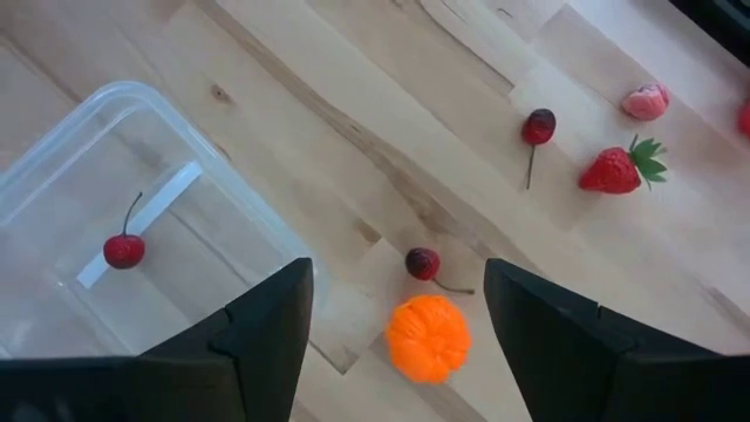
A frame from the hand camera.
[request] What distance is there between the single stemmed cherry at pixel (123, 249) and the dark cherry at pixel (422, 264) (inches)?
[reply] About 7.5 inches
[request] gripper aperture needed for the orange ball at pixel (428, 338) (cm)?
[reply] About 5.2 centimeters
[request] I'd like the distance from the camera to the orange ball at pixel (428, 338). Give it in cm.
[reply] About 22.4 centimeters
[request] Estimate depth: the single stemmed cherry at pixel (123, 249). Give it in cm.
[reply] About 24.2 centimeters
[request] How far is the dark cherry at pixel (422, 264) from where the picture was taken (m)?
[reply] About 0.245 meters
